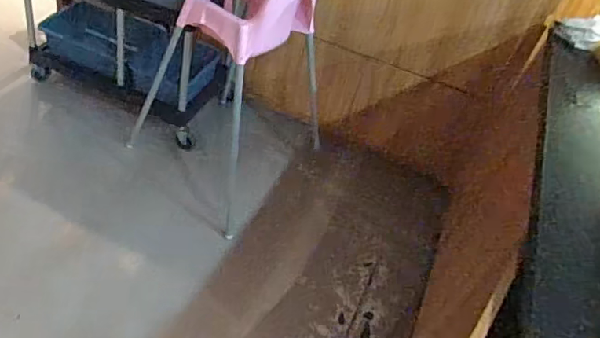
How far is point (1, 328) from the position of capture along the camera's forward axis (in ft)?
4.695

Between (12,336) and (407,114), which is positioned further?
(407,114)

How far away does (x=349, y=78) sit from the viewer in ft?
7.238

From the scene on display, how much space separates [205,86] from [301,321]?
995 mm

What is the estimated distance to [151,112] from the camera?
203.7 cm

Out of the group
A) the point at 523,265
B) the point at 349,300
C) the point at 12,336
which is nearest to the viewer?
the point at 523,265

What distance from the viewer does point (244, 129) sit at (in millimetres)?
2278

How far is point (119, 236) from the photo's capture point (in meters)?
1.595

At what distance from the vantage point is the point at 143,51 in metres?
2.029

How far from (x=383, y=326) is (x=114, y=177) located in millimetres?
1173

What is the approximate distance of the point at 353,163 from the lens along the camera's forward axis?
7.470ft

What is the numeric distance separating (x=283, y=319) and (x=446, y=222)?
0.708 meters

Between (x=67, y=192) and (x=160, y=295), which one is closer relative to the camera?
(x=160, y=295)

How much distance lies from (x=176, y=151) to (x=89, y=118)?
0.435 meters

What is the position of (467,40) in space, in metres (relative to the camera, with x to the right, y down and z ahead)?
(0.600, -0.479, 1.962)

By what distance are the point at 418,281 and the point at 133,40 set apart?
142.9cm

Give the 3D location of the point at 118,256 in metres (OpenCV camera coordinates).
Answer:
(-0.578, 0.276, 1.573)

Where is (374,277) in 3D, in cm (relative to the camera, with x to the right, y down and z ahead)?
(24.8, 37.8, 195.1)

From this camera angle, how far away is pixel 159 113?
2.040 meters

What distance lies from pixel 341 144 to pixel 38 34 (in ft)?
4.909

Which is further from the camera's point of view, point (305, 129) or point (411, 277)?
point (305, 129)

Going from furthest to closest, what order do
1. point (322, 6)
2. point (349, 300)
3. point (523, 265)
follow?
point (322, 6)
point (349, 300)
point (523, 265)

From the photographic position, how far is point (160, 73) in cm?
195.3
